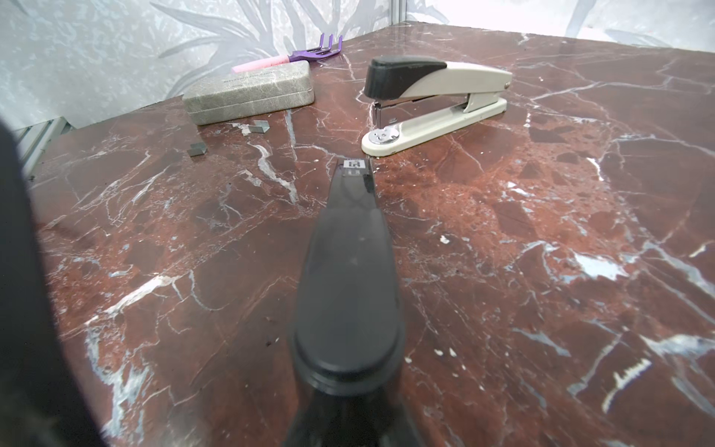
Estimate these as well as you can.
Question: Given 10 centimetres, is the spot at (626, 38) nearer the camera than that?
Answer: No

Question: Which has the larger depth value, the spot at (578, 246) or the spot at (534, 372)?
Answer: Looks like the spot at (578, 246).

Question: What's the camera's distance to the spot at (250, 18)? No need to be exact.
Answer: 50 centimetres from the camera.

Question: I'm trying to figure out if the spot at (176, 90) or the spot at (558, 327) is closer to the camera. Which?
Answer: The spot at (558, 327), by the look of it.

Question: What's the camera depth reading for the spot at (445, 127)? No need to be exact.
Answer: Estimated at 24 centimetres.

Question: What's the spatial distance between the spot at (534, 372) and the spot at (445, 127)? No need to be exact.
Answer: ~20 centimetres

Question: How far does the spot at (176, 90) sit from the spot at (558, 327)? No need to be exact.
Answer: Close to 65 centimetres.

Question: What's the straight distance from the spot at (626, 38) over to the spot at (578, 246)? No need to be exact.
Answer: Estimated: 42 centimetres.

